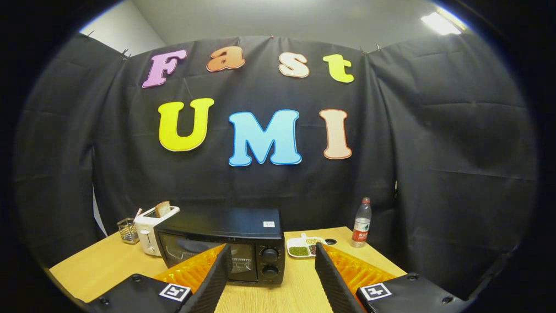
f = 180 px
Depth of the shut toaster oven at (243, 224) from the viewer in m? 0.411 metres.
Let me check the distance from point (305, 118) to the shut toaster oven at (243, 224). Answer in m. 0.732 metres.
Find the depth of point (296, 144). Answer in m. 0.926 metres.
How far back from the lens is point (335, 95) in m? 1.007 metres.
